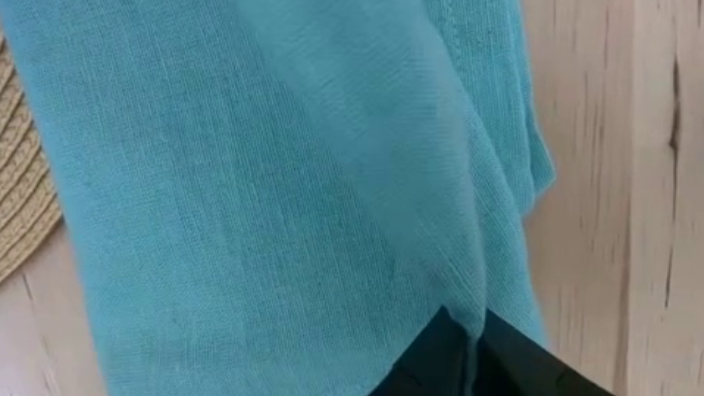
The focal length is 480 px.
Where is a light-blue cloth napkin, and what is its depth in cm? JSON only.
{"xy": [285, 119], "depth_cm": 12.4}
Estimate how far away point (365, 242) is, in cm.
12.8
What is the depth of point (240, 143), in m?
0.126
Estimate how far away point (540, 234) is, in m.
0.130
